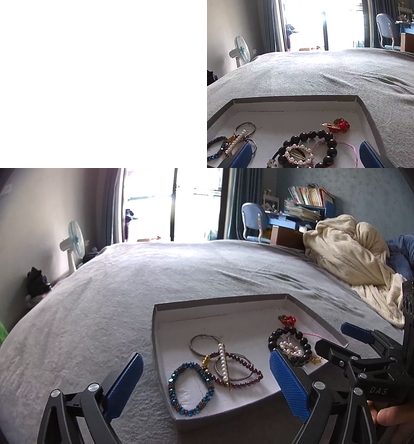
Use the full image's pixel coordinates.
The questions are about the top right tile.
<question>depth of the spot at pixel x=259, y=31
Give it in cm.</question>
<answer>244.9</answer>
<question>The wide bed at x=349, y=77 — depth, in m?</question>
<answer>0.473</answer>
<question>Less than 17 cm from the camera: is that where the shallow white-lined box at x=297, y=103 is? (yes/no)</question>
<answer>No</answer>
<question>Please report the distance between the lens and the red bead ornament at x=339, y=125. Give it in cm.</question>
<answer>21.0</answer>
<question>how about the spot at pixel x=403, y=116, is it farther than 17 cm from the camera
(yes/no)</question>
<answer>Yes</answer>
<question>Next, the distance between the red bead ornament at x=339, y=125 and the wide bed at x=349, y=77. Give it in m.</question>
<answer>0.294</answer>
